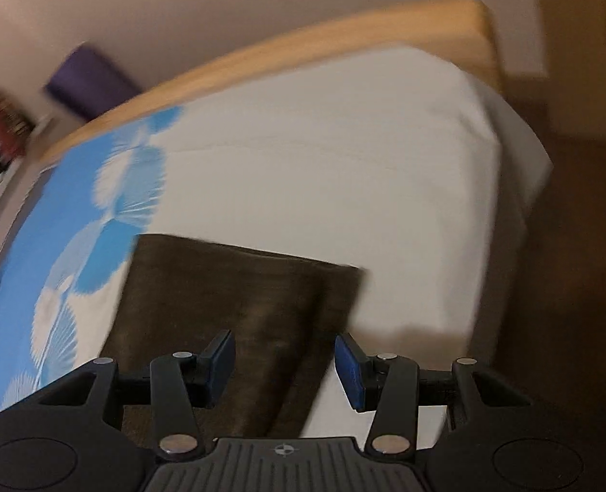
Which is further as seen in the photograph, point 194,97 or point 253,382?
point 194,97

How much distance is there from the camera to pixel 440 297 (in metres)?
0.209

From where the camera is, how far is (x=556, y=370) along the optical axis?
0.528m

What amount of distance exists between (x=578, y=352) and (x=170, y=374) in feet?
2.402

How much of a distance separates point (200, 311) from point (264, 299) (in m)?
0.065

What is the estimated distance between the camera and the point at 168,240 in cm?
33.3

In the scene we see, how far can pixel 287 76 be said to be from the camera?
0.408m

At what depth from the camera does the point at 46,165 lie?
43.46 inches

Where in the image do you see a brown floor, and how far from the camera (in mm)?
[592, 269], 568 mm

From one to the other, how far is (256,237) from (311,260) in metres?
0.079

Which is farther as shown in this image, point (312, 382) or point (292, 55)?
point (292, 55)

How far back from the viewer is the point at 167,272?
0.315 metres

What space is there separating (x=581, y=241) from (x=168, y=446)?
2.704ft

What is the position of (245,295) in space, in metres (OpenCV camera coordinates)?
(-0.042, 0.036, 0.261)

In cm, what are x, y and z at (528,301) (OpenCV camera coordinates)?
(45.4, 10.7, 61.8)

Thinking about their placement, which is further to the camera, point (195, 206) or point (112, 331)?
point (195, 206)

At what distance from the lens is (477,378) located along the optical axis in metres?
0.082

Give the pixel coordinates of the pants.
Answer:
(236,312)

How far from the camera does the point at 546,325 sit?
577mm
